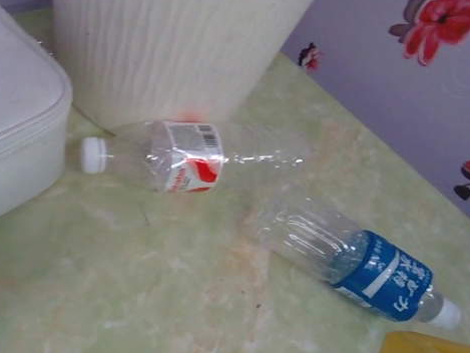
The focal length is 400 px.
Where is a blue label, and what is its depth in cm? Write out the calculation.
Pixel: (390, 281)
Opposite edges: (359, 264), (420, 299)
Size in pixels = √((420 − 359)² + (299 − 264)²) = 70 px
Physical size ≈ 6.3 cm
Depth = focal length × physical size / size in pixels = 400 × 6.3 / 70 = 36.0 cm
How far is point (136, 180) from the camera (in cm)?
36.1
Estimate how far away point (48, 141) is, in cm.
30.2
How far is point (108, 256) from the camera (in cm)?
33.9
